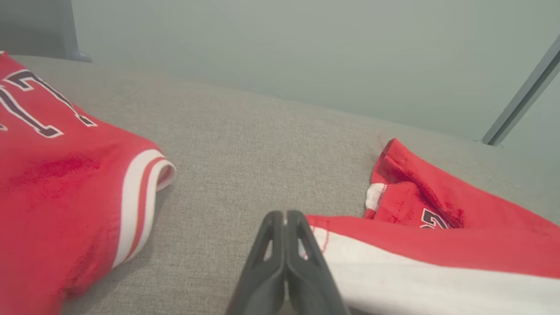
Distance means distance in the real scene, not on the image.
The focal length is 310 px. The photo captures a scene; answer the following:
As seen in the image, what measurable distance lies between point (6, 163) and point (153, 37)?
0.519 meters

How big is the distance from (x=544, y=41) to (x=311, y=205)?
72.1cm

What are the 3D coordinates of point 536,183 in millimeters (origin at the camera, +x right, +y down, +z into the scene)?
(325, 33, 376)

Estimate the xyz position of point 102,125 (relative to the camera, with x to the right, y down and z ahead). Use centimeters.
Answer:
(-13.0, -2.3, 22.9)

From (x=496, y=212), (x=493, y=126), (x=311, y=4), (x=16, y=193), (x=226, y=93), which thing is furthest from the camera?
(x=493, y=126)

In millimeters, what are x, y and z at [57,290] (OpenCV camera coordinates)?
(-93, 55, 125)

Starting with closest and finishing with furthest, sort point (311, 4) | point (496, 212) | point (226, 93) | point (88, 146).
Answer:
point (88, 146) < point (496, 212) < point (226, 93) < point (311, 4)

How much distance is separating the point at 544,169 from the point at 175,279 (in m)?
0.508

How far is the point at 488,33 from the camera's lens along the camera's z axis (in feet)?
2.020

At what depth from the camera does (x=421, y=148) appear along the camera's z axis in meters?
0.358

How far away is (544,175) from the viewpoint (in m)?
0.405

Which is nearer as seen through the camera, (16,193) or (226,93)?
(16,193)

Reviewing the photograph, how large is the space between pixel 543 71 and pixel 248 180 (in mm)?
783

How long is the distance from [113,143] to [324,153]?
18.4cm

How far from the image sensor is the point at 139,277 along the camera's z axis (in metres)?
0.166

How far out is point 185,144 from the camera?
26.4cm

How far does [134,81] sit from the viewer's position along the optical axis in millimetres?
337

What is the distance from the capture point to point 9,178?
0.434 ft

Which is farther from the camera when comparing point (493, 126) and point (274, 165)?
point (493, 126)

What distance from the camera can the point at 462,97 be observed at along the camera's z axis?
0.703 m

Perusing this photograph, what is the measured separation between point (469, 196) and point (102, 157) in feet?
0.948

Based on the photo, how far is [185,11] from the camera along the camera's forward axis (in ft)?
1.844

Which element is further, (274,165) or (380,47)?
(380,47)
